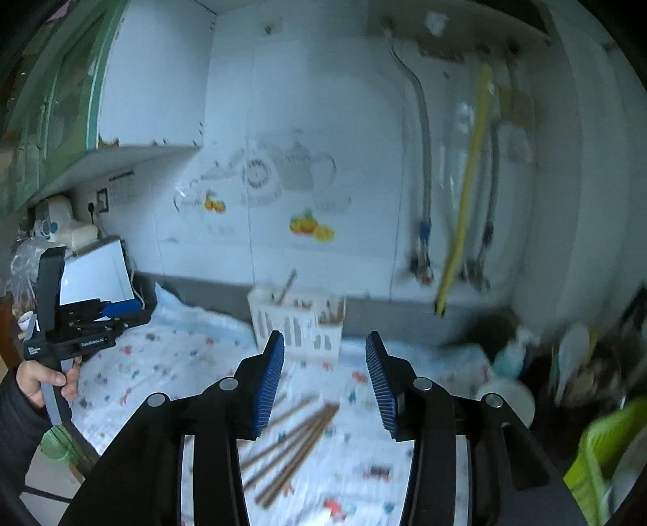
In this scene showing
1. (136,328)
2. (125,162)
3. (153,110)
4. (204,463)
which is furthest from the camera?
(136,328)

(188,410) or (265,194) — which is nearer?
(188,410)

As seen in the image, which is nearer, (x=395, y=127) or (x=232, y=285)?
(x=395, y=127)

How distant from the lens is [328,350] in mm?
504

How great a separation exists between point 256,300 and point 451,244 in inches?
16.74

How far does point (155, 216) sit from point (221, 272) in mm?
275

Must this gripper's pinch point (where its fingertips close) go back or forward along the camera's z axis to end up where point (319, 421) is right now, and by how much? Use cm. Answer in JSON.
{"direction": "forward", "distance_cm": 24.8}

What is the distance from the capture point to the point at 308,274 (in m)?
0.576

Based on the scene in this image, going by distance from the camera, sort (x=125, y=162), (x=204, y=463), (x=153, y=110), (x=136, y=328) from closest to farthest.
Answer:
(x=204, y=463)
(x=153, y=110)
(x=125, y=162)
(x=136, y=328)

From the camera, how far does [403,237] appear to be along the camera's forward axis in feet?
1.646

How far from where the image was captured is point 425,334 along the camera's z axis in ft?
1.804

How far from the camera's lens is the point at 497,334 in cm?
50.6

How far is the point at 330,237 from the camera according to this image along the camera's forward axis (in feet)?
1.744

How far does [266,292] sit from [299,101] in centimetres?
42.0

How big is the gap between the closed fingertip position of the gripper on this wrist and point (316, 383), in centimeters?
38.2

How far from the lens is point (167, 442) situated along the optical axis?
4.6cm

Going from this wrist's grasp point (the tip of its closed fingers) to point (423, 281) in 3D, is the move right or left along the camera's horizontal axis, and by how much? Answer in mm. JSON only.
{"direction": "right", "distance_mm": 195}

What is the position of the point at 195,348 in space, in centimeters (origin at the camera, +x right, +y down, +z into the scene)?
(-31.1, 18.0, 53.5)

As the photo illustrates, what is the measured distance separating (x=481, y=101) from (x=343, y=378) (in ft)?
1.935

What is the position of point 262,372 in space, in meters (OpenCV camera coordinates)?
(-0.021, 0.035, 0.082)

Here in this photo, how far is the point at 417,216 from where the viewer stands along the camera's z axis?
18.82 inches

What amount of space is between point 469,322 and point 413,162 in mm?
386

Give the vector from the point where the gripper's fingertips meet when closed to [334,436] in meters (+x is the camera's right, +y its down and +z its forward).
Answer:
(0.019, 0.231, 0.222)

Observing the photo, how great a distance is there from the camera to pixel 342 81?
39.3 cm

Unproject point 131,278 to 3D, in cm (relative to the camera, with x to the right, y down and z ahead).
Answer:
(-61.5, 1.3, 63.2)

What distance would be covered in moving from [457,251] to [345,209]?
25.2cm

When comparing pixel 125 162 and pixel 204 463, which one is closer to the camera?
pixel 204 463
